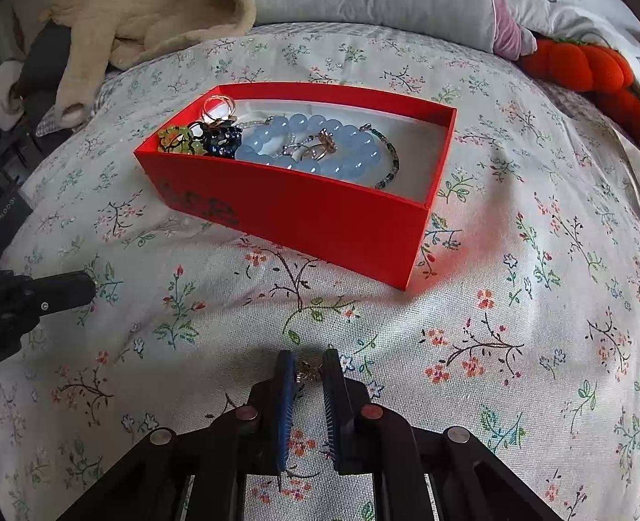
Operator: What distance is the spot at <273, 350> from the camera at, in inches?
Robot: Looks like 4.7 in.
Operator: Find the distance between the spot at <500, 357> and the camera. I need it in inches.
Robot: It's roughly 4.4 in from the lens.
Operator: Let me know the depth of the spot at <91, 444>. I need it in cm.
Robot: 8.8 cm.
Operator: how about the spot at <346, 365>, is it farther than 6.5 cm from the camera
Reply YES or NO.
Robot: YES
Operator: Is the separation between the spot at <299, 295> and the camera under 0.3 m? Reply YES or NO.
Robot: YES
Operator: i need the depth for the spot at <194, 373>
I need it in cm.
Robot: The camera is 11.4 cm from the spot at <194, 373>.
